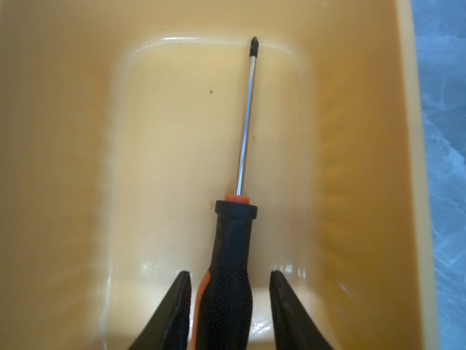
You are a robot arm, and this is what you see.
Report the screwdriver's offset above or below the gripper's aim line in the end effector's frame.
Answer: It's 5 mm down.
Exercise: find the lateral displacement from the fingertips to the screwdriver.
Answer: Roughly 4 mm to the left.
